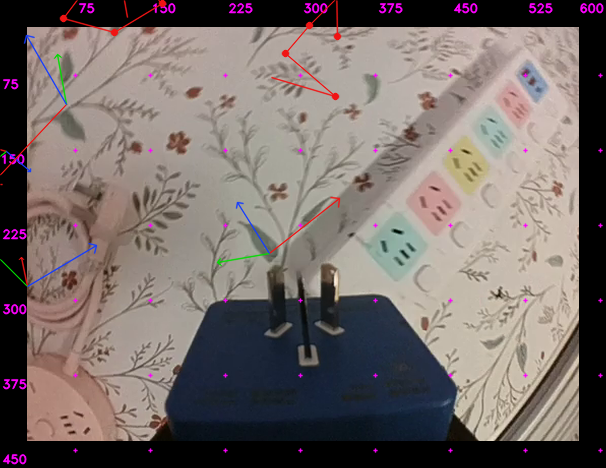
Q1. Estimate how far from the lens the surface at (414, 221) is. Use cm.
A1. 22.1

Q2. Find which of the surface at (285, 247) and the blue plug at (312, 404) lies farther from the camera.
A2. surface at (285, 247)

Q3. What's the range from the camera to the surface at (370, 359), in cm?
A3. 7.2

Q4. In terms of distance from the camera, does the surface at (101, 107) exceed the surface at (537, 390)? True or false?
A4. False.

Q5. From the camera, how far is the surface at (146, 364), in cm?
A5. 22.1

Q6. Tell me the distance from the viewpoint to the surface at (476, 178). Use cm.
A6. 23.1

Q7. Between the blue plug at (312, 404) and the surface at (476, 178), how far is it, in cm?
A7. 22.5

